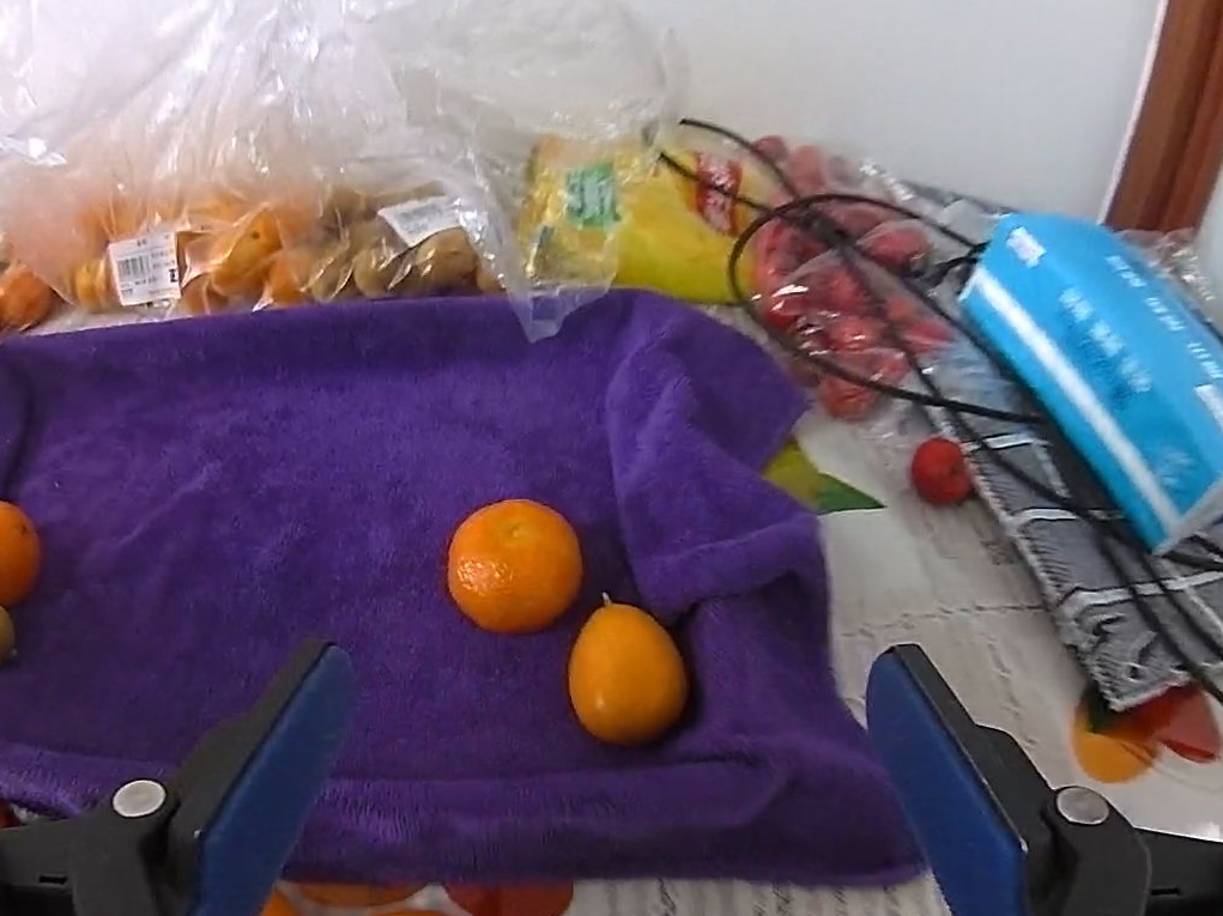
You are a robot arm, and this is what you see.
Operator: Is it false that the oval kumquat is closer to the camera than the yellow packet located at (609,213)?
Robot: no
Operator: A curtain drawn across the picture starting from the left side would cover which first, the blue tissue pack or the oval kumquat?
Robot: the oval kumquat
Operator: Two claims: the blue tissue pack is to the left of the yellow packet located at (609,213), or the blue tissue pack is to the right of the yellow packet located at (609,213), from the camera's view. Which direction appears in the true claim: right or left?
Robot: right
